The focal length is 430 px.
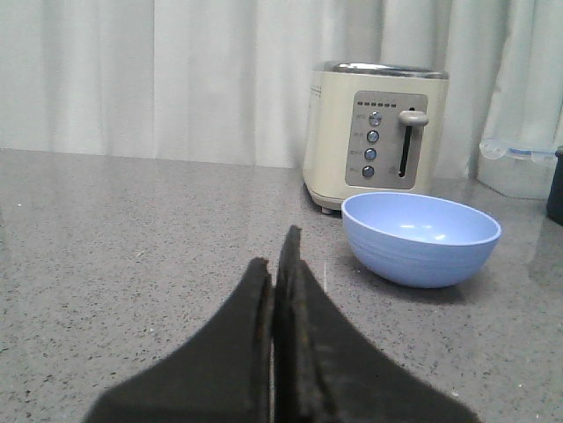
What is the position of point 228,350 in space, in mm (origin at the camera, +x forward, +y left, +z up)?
(72, 9, -26)

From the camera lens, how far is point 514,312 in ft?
1.116

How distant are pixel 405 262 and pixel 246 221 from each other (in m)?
0.214

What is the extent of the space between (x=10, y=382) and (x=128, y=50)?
59.6cm

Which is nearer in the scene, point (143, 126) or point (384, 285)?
point (384, 285)

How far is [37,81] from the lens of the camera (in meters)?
0.730

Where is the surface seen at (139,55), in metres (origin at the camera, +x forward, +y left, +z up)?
(0.717, 0.236, 0.226)

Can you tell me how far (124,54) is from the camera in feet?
2.351

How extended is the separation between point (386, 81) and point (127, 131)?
0.479 metres

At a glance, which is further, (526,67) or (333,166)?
(526,67)

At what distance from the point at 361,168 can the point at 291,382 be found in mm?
438

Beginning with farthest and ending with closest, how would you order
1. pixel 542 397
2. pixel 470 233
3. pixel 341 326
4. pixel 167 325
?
pixel 470 233
pixel 167 325
pixel 542 397
pixel 341 326

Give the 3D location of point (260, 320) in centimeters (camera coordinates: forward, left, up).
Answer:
(9.0, 0.4, -2.7)

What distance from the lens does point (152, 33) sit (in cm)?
70.8

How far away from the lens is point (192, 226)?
0.470m

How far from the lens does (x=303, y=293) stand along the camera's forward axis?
9.8cm

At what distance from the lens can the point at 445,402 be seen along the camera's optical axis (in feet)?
0.196

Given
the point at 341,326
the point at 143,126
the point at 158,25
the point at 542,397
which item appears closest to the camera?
the point at 341,326

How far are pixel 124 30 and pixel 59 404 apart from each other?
62.6 centimetres

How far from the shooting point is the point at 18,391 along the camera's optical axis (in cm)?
22.7

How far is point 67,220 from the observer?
46.3 cm

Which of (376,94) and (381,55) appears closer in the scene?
(376,94)

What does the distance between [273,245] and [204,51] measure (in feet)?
1.376
